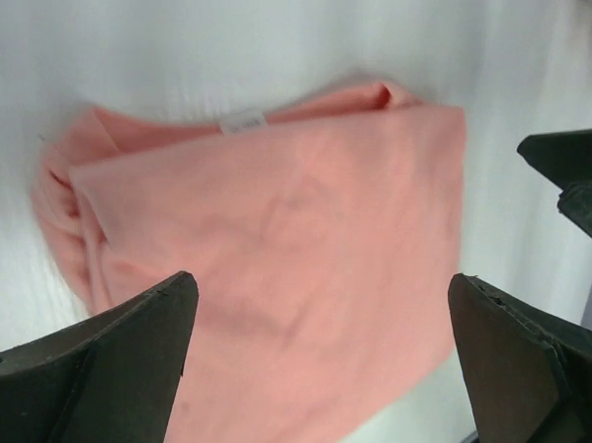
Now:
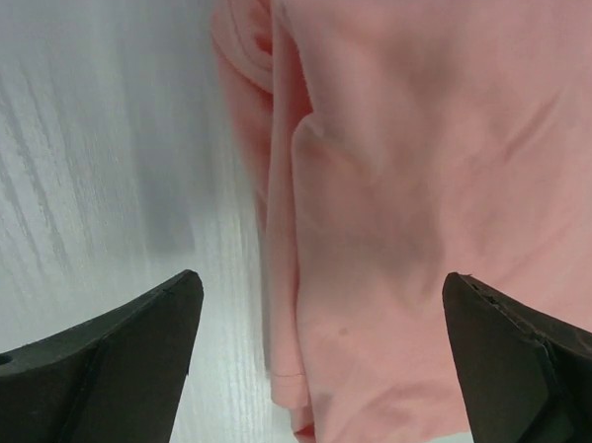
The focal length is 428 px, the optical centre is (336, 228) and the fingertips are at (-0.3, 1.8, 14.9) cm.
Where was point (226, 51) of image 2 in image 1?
[48, 218]
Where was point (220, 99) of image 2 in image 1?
[46, 249]
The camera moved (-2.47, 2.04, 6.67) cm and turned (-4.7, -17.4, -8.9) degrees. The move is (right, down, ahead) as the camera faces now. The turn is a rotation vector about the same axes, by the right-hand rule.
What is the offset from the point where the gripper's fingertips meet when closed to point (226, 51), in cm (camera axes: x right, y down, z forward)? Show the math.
Match in image 1: (48, 218)
Lens distortion: small
With the camera's turn undone = (48, 218) rotated by (4.7, 17.4, 8.9) degrees = (214, 157)
Disparity in y = 157 − 51 = 106 px
Pixels from centre = 157 − 228 = -71 px
Depth = (focal length × move down − pixels from centre × move ahead) ÷ disparity = (428 × 2.04 − (-71) × 6.67) ÷ 106 = (873.12 − (-473.57)) ÷ 106 = 1346.69 ÷ 106 = 12.7 cm
Right of the camera = (x − centre x) × depth ÷ focal length = (226 − 336) × 12.7 ÷ 428 = -3.3 cm
Down from the camera = (y − centre y) × depth ÷ focal length = (51 − 228) × 12.7 ÷ 428 = -5.3 cm
Offset = (right, down, depth) − fingertips = (-3.3, -5.3, 12.7) − (-0.3, 1.8, 14.9) = (-3.0, -7.1, -2.2) cm
If I closed now, would that point be between the fingertips? no
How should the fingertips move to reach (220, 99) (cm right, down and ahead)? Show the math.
Match in image 1: (46, 249)
Lens distortion: small
With the camera's turn undone = (46, 249) rotated by (4.7, 17.4, 8.9) degrees = (209, 183)
Disparity in y = 183 − 99 = 84 px
Pixels from centre = 183 − 228 = -45 px
Depth = (focal length × move down − pixels from centre × move ahead) ÷ disparity = (428 × 2.04 − (-45) × 6.67) ÷ 84 = (873.12 − (-300.15)) ÷ 84 = 1173.27 ÷ 84 = 14.0 cm
Right of the camera = (x − centre x) × depth ÷ focal length = (220 − 336) × 14.0 ÷ 428 = -3.8 cm
Down from the camera = (y − centre y) × depth ÷ focal length = (99 − 228) × 14.0 ÷ 428 = -4.2 cm
Offset = (right, down, depth) − fingertips = (-3.8, -4.2, 14.0) − (-0.3, 1.8, 14.9) = (-3.5, -6.0, -0.9) cm
If I closed now, would that point be between the fingertips? no
